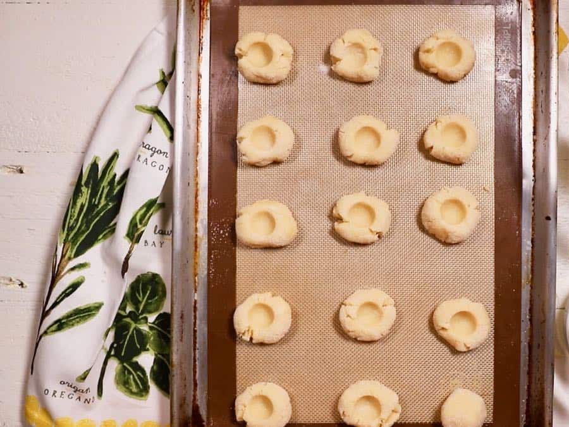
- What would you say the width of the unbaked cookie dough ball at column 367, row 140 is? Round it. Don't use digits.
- Five centimetres
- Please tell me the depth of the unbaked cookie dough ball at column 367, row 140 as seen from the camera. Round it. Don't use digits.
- Seventy-six centimetres
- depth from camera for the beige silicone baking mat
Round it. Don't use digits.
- Seventy-six centimetres
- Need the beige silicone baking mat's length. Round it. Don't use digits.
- Thirty-eight centimetres
